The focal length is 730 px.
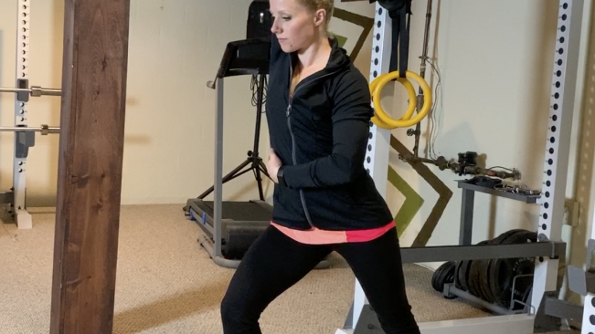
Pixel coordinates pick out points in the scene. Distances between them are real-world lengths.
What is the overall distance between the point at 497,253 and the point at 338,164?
1594mm

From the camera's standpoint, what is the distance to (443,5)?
14.1 ft

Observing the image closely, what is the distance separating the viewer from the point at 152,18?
569cm

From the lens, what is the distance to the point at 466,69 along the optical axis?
4.12 meters

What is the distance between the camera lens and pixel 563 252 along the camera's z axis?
3269mm

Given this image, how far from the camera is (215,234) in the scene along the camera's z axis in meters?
4.20

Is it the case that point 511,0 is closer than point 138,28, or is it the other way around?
point 511,0

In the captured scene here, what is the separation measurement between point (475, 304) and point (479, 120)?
39.7 inches

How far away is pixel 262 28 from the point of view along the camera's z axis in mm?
4688

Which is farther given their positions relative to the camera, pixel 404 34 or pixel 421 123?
pixel 421 123

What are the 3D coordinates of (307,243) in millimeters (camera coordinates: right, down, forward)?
(25, 196, 1888)

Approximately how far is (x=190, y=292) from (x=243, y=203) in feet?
5.20

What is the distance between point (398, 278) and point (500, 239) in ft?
5.57

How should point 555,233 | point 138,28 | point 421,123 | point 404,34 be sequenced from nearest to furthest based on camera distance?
1. point 404,34
2. point 555,233
3. point 421,123
4. point 138,28

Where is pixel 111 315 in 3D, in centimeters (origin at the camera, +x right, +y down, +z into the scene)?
(-74, 59, 287)

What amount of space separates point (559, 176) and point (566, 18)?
0.68 meters

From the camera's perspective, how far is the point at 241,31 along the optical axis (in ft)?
19.9

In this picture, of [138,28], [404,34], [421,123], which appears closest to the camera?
[404,34]

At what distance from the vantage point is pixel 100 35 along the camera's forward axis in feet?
8.65

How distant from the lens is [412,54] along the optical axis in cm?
449

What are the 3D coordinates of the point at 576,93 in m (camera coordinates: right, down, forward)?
(1.30, -0.35, 3.50)

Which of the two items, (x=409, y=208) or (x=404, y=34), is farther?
(x=409, y=208)

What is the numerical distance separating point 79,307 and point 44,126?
7.57 ft
